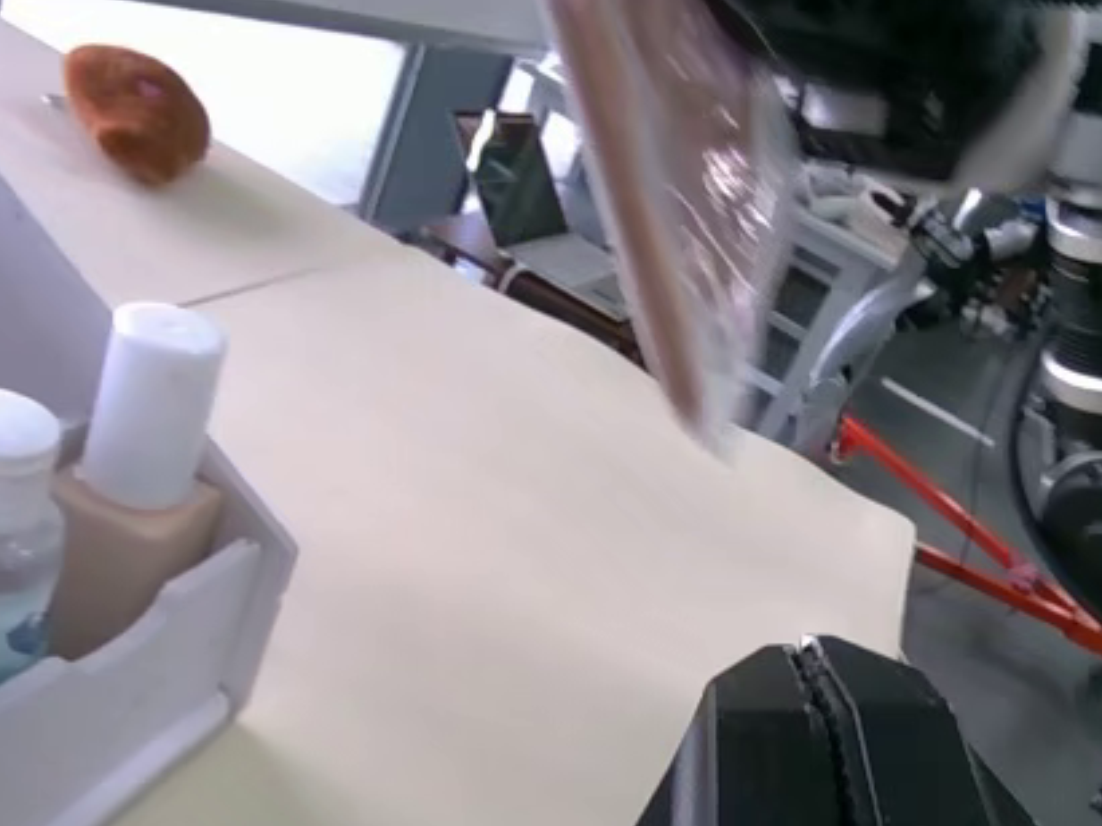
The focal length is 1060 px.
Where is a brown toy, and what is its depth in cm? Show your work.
Position in the image: (140, 111)
Endpoints: (87, 46), (186, 169)
Size in pixels = √((186 - 87)² + (169 - 46)²) = 158 px
True size ≈ 8.3 cm
Distance = focal length · true size / size in pixels = 1060 · 8.3 / 158 = 55.7 cm
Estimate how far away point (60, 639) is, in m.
0.254
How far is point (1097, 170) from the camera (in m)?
0.318
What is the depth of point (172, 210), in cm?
61.0
